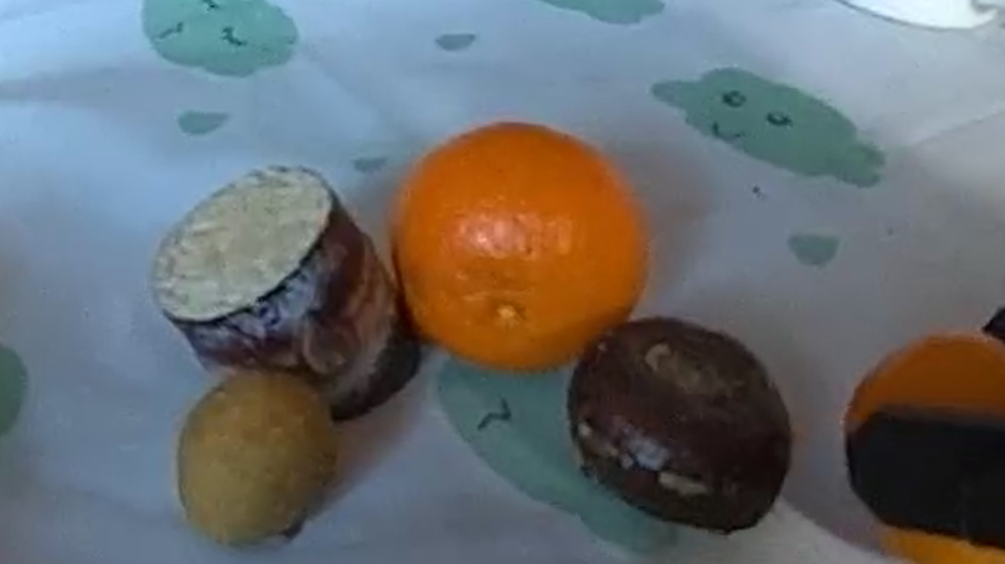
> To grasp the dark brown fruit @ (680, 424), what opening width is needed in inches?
Approximately 1.5 in.
